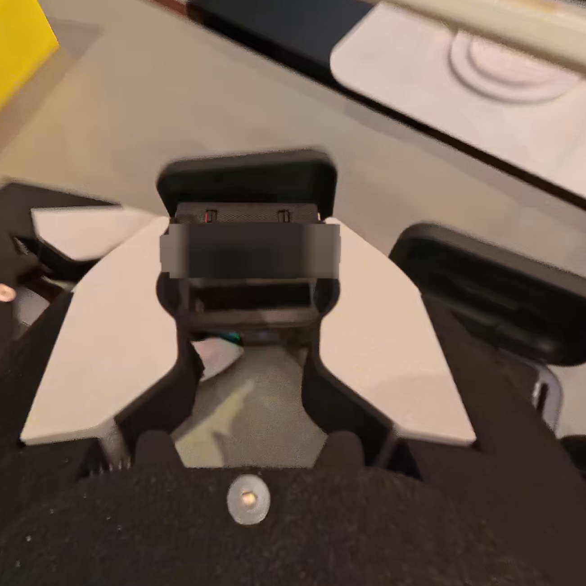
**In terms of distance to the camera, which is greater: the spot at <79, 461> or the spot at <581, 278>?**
spot at <581, 278>

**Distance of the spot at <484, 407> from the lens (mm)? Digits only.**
73

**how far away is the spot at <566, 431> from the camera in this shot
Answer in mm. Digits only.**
198

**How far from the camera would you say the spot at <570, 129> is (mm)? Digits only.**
247

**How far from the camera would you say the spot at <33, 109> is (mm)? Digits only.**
258

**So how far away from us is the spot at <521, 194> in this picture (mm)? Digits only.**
236

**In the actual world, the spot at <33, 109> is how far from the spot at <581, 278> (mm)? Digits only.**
364

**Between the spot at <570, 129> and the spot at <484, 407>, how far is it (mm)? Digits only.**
260

